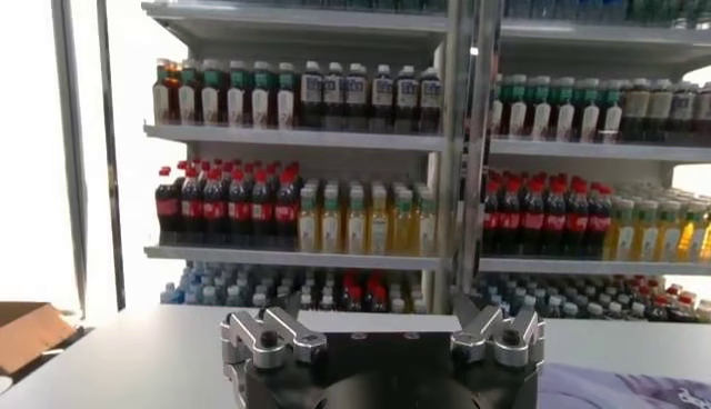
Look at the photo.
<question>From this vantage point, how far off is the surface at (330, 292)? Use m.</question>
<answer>1.187 m</answer>
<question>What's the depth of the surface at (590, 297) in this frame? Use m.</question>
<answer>1.252 m</answer>
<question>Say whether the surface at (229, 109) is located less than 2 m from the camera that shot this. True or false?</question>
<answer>true</answer>
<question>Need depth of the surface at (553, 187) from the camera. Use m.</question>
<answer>1.134 m</answer>
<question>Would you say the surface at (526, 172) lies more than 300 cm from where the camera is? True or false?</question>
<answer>false</answer>
